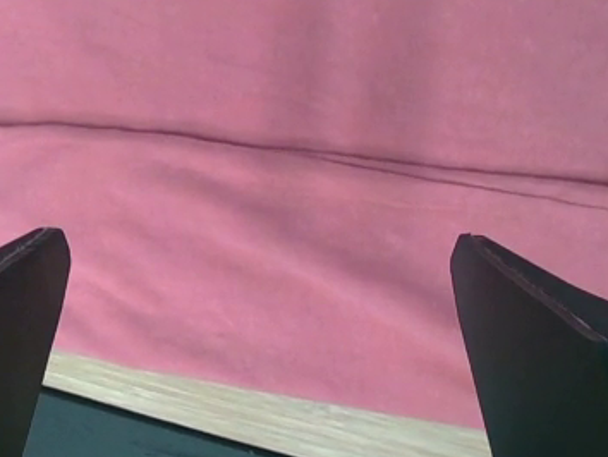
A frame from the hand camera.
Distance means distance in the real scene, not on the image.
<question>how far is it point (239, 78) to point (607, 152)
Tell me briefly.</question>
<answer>I get 6.0 in.</answer>
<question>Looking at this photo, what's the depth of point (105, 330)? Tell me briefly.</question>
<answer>It's about 13.4 in away.</answer>
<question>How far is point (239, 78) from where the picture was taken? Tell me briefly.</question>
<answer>About 11.4 in.</answer>
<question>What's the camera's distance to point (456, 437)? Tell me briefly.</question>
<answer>It's roughly 12.5 in from the lens.</answer>
